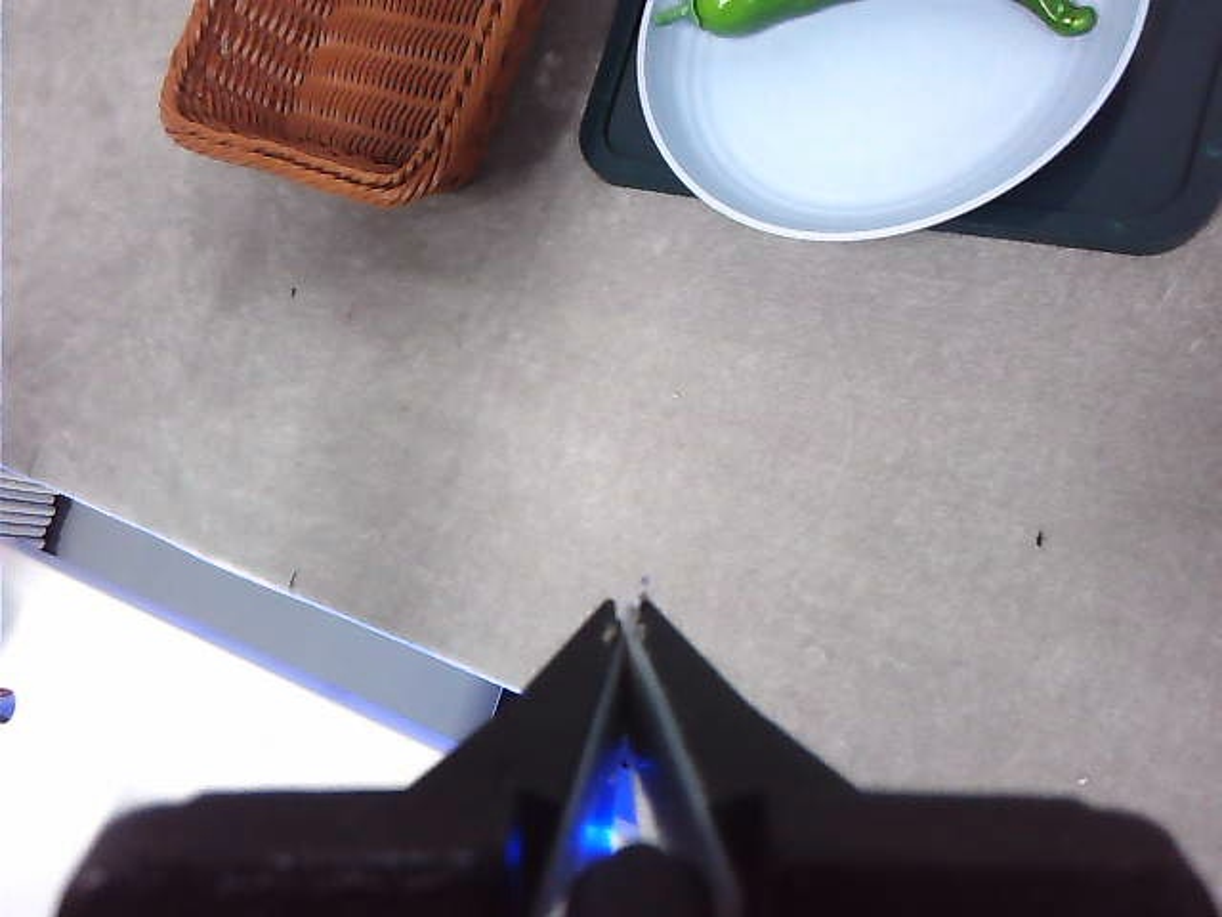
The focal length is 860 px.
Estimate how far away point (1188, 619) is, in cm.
30.1
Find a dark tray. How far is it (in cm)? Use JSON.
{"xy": [1135, 186], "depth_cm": 32.8}
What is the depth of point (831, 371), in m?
0.362
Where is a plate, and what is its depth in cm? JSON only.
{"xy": [863, 119], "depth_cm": 37.1}
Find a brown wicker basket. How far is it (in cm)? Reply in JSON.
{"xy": [367, 100], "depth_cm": 47.3}
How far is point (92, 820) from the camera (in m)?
0.486
